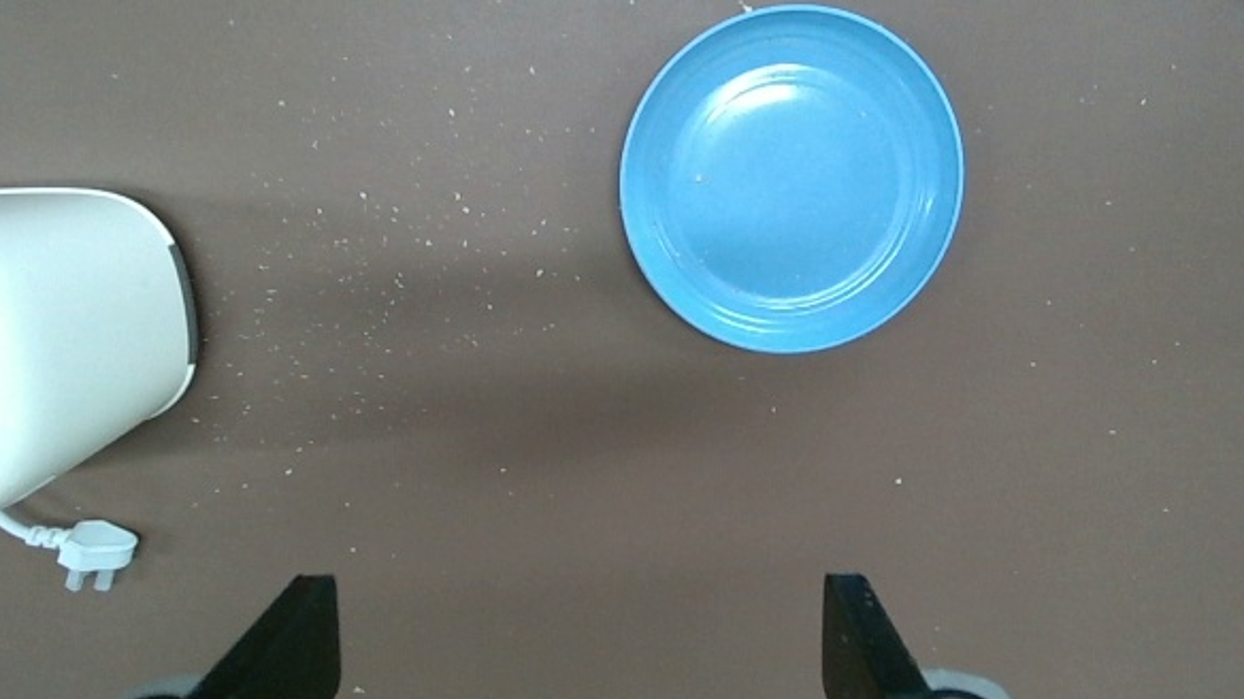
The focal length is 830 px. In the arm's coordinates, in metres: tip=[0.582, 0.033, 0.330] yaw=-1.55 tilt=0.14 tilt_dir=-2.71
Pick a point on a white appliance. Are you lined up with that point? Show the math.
White appliance: pixel (54, 339)
Going straight down, the gripper lands at: (586, 262)
Gap right in the image ~ -0.226 m
Gap up in the image ~ 0.002 m
Image right, in the arm's axes = (cos(yaw), sin(yaw)) = (cos(-1.55), sin(-1.55)) = (0.021, -1.000)
Image up, in the arm's axes = (-sin(yaw), cos(yaw)) = (1.000, 0.021)
Move = gap right * image right + gap up * image up = -0.226 * (0.021, -1.000) + 0.002 * (1.000, 0.021) = (-0.003, 0.226) m
New position = tip + move = (0.582, 0.033) + (-0.003, 0.226) = (0.579, 0.259) m
Distance to move = sqrt((-0.003)**2 + 0.226**2) = 0.226 m
Lined up (within 0.02 m)? 0.226 >= 0.02, so no
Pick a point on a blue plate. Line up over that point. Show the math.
Blue plate: pixel (793, 177)
Going straight down, the gripper lands at: (586, 262)
Gap right in the image ~ 0.124 m
Gap up in the image ~ 0.048 m
Image right, in the arm's axes = (cos(yaw), sin(yaw)) = (cos(-1.55), sin(-1.55)) = (0.021, -1.000)
Image up, in the arm's axes = (-sin(yaw), cos(yaw)) = (1.000, 0.021)
Move = gap right * image right + gap up * image up = 0.124 * (0.021, -1.000) + 0.048 * (1.000, 0.021) = (0.051, -0.123) m
New position = tip + move = (0.582, 0.033) + (0.051, -0.123) = (0.633, -0.090) m
Distance to move = sqrt(0.051**2 + (-0.123)**2) = 0.133 m
Lined up already (within 0.02 m)? 0.133 >= 0.02, so no
